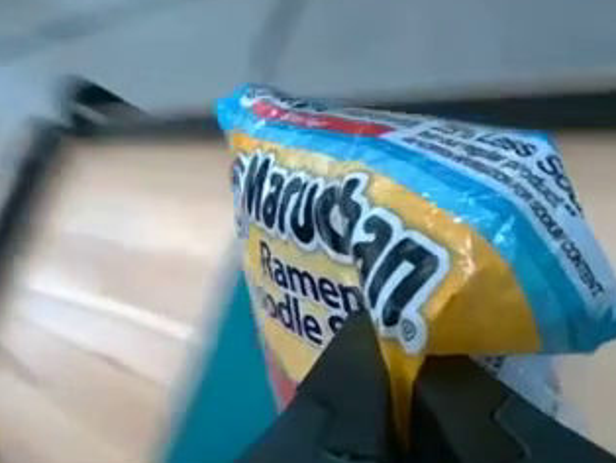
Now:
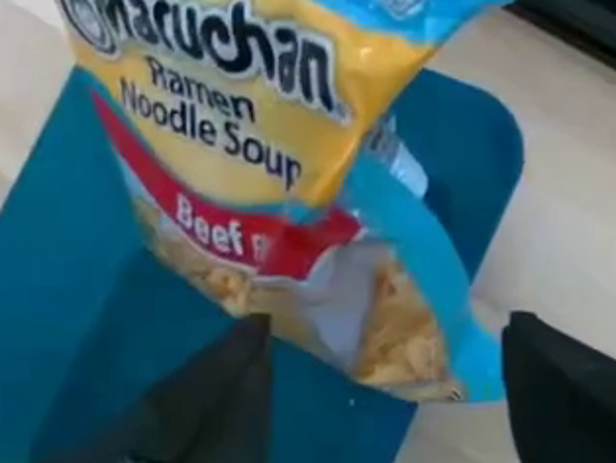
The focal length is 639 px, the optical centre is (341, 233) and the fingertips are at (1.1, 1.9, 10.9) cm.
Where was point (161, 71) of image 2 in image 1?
[269, 260]
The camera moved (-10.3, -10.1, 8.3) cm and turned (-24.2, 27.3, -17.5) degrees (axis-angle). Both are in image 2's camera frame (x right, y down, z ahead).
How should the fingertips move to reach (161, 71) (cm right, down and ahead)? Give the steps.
In image 1: (269, 260)
Lens distortion: small
Without the rotation = (269, 260) rotated by (24.2, -27.3, 17.5) degrees = (-67, -137)
Parallax in x = -67 - 161 = -228 px
Pixels from centre = -67 - 341 = -408 px
Depth = (focal length × move right - pixels from centre × move ahead) / parallax = (639 × (-10.3) - (-408) × 8.3) / (-228) = (-6581.7 - (-3386.4)) / (-228) = -3195.3 / (-228) = 14.0 cm
Right of the camera = (x - centre x) × depth / focal length = (161 - 341) × 14.0 / 639 = -3.9 cm
Down from the camera = (y - centre y) × depth / focal length = (71 - 233) × 14.0 / 639 = -3.5 cm
Offset = (right, down, depth) - fingertips = (-3.9, -3.5, 14.0) - (1.1, 1.9, 10.9) = (-5.0, -5.4, 3.1) cm
Between the fingers? no
